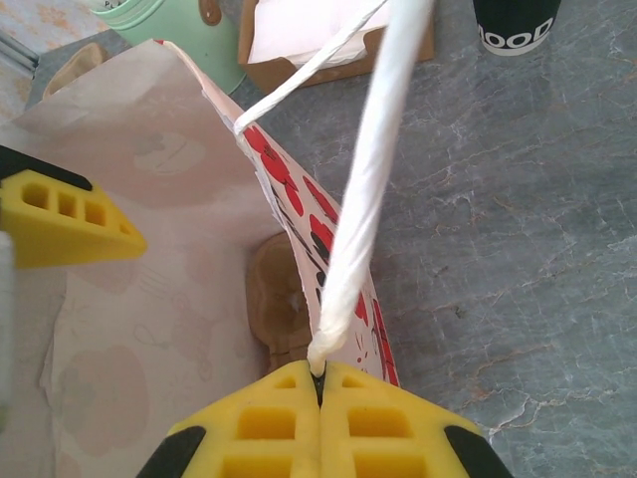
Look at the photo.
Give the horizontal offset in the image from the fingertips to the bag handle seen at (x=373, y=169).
10mm right

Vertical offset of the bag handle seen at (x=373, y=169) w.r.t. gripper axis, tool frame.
51mm up

